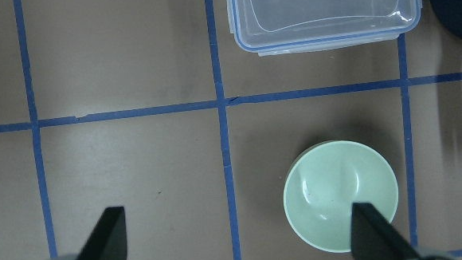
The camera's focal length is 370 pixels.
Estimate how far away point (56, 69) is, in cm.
47.9
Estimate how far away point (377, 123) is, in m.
0.483
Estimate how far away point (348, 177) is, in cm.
48.1
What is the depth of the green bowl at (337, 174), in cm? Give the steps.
True span ≈ 13.7 cm
Opposite edges: (291, 226), (384, 159)
Span in the image = √((384 - 291)² + (226 - 159)²) = 115 px
Distance = focal length · true span / span in the image = 370 · 13.7 / 115 = 44.1 cm
